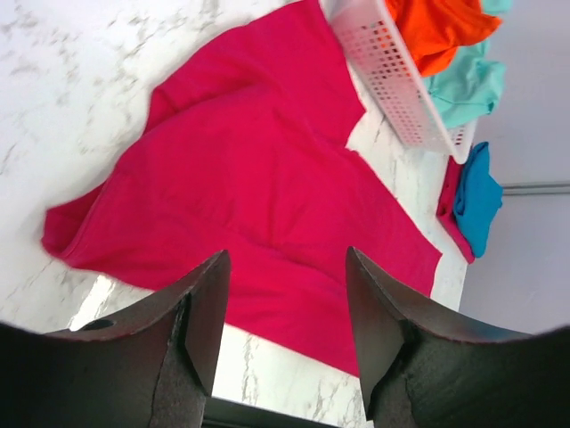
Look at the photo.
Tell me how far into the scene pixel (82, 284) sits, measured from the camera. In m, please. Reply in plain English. In this image, the depth of pixel (82, 284) is roughly 0.281 metres.
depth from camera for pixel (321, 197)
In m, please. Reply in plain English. Relative to the camera, pixel (321, 197) sits at a depth of 0.479 metres.
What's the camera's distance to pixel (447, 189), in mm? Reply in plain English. From the viewpoint of this photo, pixel (447, 189) is 776 millimetres away.
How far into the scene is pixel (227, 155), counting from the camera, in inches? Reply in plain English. Pixel (227, 155) appears at a camera distance of 14.3 inches.
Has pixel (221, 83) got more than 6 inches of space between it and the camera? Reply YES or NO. YES
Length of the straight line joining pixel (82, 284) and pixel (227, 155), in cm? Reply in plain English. A string stretched from pixel (82, 284) to pixel (227, 155) would measure 17.8 centimetres.
